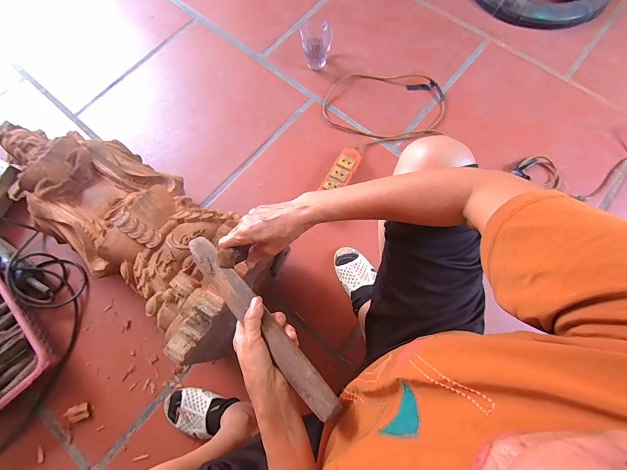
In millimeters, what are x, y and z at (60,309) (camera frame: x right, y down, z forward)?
(-607, 178, 726)

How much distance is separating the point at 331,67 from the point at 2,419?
1228mm

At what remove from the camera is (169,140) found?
88.8 centimetres

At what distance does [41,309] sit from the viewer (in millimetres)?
715

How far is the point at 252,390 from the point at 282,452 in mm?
78

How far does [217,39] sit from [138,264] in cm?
82.2

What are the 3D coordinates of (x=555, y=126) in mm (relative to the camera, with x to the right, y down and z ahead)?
(690, -310, 862)

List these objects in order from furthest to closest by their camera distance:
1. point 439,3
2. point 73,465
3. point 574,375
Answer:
1. point 439,3
2. point 73,465
3. point 574,375

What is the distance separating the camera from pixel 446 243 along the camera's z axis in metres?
0.408

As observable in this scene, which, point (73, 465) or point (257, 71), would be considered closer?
point (73, 465)

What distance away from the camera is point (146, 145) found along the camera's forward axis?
88.6 centimetres

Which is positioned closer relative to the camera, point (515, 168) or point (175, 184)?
point (175, 184)

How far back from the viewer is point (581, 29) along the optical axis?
959mm

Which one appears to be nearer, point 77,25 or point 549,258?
point 549,258

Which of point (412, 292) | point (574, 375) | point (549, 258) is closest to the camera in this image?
point (574, 375)

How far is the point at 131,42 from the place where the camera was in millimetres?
1022

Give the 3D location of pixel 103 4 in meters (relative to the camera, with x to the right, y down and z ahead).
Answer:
(-0.754, -0.826, 1.087)

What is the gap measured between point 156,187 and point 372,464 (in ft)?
2.048

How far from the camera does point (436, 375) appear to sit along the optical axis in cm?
27.2

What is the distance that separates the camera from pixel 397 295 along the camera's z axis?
17.98 inches

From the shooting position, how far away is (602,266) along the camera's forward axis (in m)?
0.194

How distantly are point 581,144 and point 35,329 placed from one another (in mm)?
1464

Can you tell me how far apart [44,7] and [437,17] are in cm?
141.5
